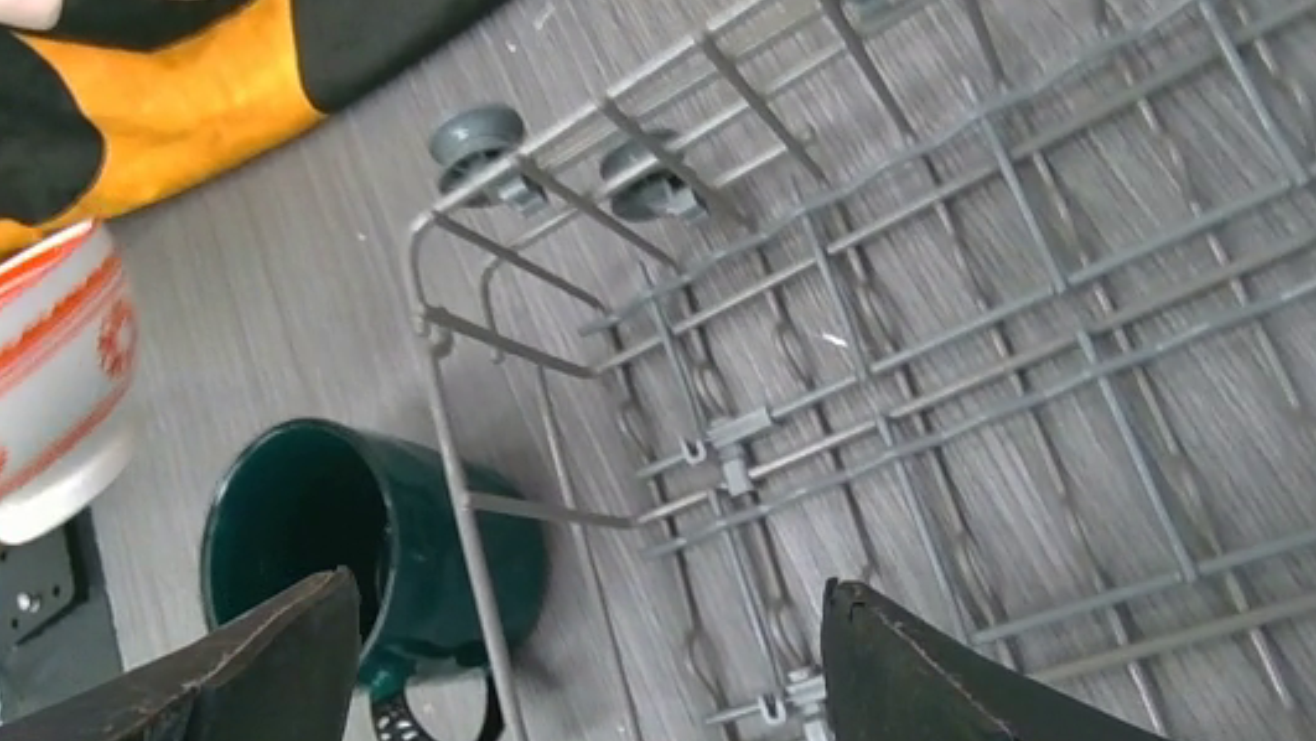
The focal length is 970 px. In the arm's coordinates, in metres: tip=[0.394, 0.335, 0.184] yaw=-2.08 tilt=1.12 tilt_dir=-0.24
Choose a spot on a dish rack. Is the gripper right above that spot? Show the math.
Dish rack: pixel (1096, 125)
Going straight down, the gripper lands at: (857, 633)
Gap right in the image ~ 0.076 m
Gap up in the image ~ 0.142 m
Image right, in the arm's axes = (cos(yaw), sin(yaw)) = (cos(-2.08), sin(-2.08)) = (-0.487, -0.873)
Image up, in the arm's axes = (-sin(yaw), cos(yaw)) = (0.873, -0.487)
Move = gap right * image right + gap up * image up = 0.076 * (-0.487, -0.873) + 0.142 * (0.873, -0.487) = (0.087, -0.136) m
Goal = tip + move = (0.394, 0.335) + (0.087, -0.136) = (0.481, 0.199) m
Distance to move = sqrt(0.087**2 + (-0.136)**2) = 0.161 m
Lined up (within 0.02 m)? 0.161 >= 0.02, so no
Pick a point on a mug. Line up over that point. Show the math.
Mug: pixel (318, 496)
Going straight down, the gripper lands at: (857, 633)
Gap right in the image ~ -0.178 m
Gap up in the image ~ 0.048 m
Image right, in the arm's axes = (cos(yaw), sin(yaw)) = (cos(-2.08), sin(-2.08)) = (-0.487, -0.873)
Image up, in the arm's axes = (-sin(yaw), cos(yaw)) = (0.873, -0.487)
Move = gap right * image right + gap up * image up = -0.178 * (-0.487, -0.873) + 0.048 * (0.873, -0.487) = (0.129, 0.132) m
Goal = tip + move = (0.394, 0.335) + (0.129, 0.132) = (0.523, 0.467) m
Distance to move = sqrt(0.129**2 + 0.132**2) = 0.185 m
Lined up already (within 0.02 m)? 0.185 >= 0.02, so no
